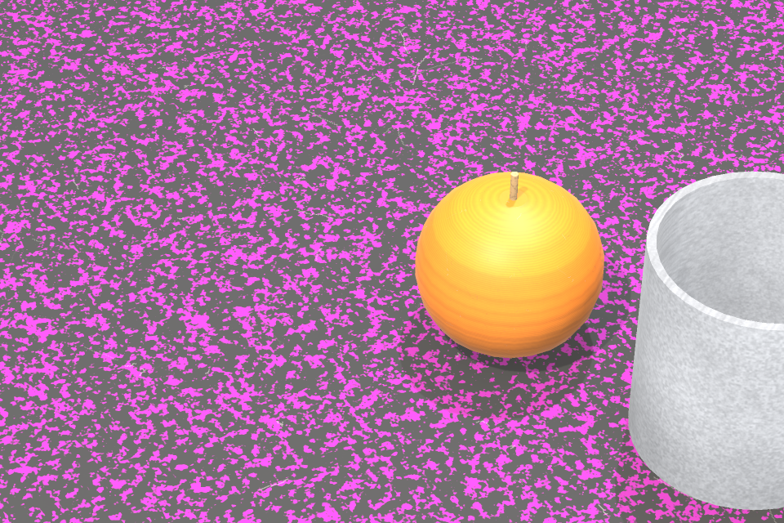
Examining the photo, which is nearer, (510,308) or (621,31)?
(510,308)

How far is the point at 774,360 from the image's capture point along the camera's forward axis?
2.528ft

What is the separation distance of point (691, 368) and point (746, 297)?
7.3 cm

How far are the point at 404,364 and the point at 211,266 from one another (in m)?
0.083

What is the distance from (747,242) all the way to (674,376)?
0.213 feet

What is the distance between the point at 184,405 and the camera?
845 millimetres

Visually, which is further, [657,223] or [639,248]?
[639,248]

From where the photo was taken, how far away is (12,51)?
0.989 meters

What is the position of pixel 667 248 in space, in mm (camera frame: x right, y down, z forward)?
(87, -4, 817)

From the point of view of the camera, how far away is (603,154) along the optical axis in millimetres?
946

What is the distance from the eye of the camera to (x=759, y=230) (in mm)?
830

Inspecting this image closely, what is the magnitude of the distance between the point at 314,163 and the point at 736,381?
221 millimetres

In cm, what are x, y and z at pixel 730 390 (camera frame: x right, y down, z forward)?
(10.3, 3.9, 78.1)

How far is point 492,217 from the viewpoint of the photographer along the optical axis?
32.72 inches

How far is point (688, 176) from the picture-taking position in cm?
93.7

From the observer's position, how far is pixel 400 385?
0.853 meters

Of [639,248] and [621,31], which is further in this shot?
[621,31]

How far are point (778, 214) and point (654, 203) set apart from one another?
10.6 centimetres

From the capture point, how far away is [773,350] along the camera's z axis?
2.518 feet

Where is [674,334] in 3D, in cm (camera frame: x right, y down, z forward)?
(8.6, 2.2, 78.3)

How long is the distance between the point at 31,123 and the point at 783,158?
0.911ft

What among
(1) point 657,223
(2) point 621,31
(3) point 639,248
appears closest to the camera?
(1) point 657,223

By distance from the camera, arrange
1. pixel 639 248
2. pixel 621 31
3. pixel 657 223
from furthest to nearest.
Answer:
pixel 621 31
pixel 639 248
pixel 657 223
